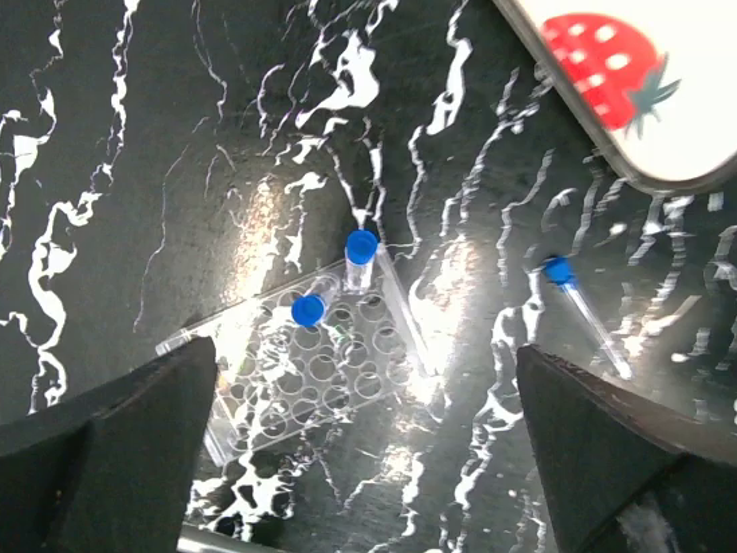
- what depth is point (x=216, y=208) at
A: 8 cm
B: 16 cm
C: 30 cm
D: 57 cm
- C
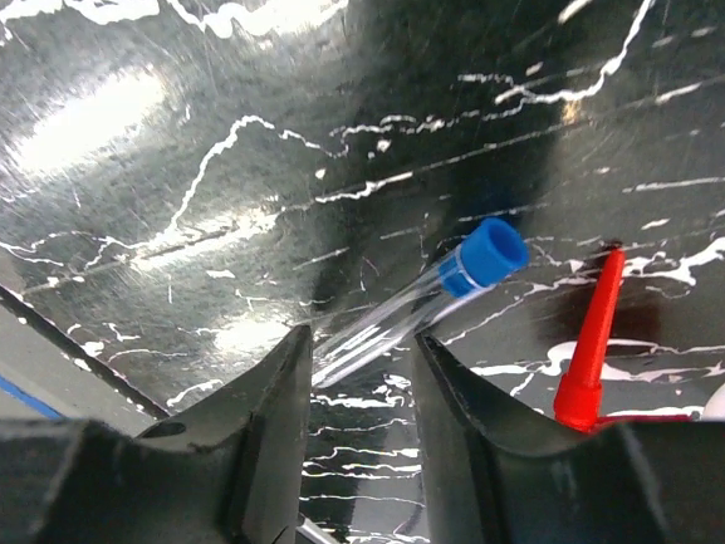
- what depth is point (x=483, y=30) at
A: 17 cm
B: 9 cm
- B
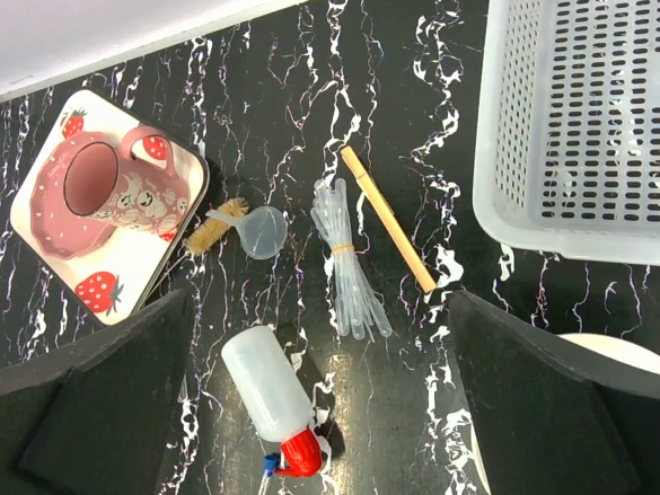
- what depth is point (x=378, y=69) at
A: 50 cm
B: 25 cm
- A
